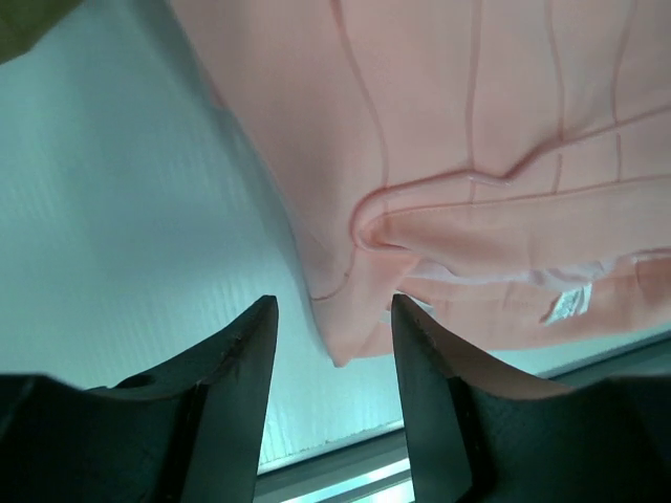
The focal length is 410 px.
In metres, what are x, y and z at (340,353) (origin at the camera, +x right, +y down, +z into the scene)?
(0.003, 0.056, 0.221)

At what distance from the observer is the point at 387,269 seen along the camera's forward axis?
215 mm

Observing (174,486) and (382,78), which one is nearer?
(174,486)

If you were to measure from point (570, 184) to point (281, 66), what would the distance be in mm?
166

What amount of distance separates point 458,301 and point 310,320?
8.8 centimetres

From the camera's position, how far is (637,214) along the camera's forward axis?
23.5 centimetres

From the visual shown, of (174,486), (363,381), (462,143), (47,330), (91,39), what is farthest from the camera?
(363,381)

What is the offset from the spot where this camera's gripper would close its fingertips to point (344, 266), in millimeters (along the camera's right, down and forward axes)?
(7, -9, 59)

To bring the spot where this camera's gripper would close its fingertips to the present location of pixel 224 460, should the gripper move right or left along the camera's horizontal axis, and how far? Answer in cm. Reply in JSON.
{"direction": "left", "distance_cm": 1.9}

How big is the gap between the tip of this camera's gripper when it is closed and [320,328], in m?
0.069

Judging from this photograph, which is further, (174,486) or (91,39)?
(91,39)

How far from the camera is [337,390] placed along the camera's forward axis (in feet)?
0.763

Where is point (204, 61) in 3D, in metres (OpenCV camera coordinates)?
(-0.052, -0.075, 0.163)

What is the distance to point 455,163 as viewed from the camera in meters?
0.207

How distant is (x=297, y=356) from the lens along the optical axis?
0.713 feet

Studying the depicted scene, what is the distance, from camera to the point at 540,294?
25.2 cm

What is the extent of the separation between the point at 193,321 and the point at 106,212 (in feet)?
0.200

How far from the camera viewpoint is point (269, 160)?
18.2 cm

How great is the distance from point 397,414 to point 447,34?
0.210 metres

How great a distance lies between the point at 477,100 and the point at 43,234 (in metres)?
0.202

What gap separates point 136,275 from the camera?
7.04 inches

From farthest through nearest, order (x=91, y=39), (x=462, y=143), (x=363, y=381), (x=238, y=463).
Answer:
(x=363, y=381) → (x=462, y=143) → (x=91, y=39) → (x=238, y=463)

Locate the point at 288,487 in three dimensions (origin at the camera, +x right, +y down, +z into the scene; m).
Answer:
(-0.027, 0.142, 0.242)

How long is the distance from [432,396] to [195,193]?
0.133 meters

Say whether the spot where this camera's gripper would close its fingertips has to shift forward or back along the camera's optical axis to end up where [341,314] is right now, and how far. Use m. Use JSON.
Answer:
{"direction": "forward", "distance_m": 0.066}

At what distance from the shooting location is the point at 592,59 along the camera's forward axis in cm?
20.9

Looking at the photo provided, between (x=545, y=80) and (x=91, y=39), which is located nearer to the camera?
(x=91, y=39)
